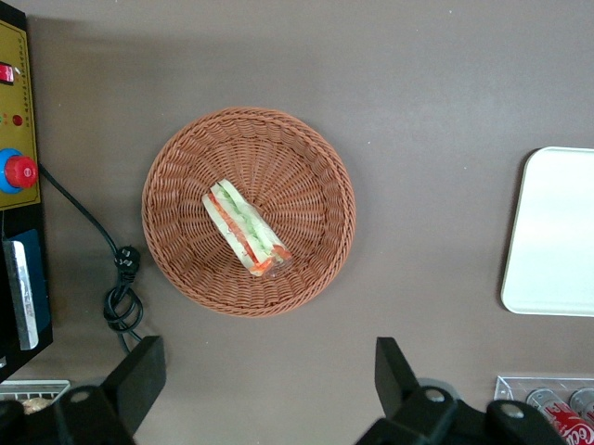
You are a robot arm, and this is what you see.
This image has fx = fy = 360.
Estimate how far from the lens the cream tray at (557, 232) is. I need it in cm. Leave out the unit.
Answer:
55.5
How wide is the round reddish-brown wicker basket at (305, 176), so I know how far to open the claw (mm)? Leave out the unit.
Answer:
292
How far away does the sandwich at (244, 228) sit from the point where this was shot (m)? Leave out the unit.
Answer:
0.459
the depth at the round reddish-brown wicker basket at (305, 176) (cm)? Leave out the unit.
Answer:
52.6
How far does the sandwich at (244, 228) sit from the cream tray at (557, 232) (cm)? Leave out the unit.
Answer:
48.0
